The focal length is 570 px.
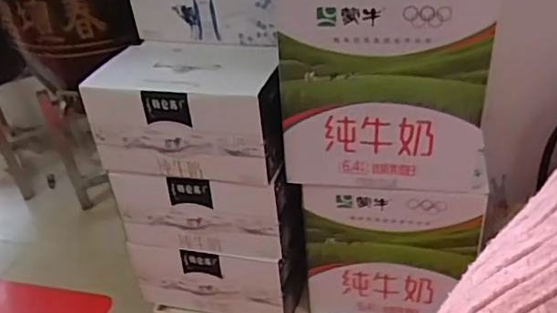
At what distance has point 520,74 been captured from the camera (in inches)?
30.76

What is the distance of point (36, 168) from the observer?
170.0cm

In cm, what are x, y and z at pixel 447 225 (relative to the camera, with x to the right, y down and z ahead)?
(25.1, 10.3, 85.2)

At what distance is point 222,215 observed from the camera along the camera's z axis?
89.8 cm

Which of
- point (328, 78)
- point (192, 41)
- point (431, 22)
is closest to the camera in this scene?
point (431, 22)

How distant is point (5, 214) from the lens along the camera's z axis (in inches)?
60.85

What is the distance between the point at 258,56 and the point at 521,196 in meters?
0.478

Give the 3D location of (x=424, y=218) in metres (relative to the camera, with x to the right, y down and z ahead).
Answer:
(0.218, 0.094, 0.854)

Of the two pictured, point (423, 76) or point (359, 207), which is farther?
point (359, 207)

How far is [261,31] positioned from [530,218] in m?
0.751

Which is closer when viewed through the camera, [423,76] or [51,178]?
[423,76]

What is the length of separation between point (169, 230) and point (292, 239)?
20.7 centimetres

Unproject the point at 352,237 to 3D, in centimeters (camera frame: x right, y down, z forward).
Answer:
(11.7, 13.0, 90.4)

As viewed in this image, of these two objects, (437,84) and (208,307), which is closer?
(437,84)

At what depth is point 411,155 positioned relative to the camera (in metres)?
0.805

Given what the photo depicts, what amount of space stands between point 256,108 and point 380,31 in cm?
19.0

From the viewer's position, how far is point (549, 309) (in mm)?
167

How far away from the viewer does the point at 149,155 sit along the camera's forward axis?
34.48 inches

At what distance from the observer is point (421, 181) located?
82.2cm

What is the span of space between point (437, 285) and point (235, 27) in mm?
525

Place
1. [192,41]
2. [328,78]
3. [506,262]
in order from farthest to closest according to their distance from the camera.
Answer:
[192,41] → [328,78] → [506,262]

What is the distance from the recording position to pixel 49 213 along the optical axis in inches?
57.45

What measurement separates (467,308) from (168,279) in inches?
34.22
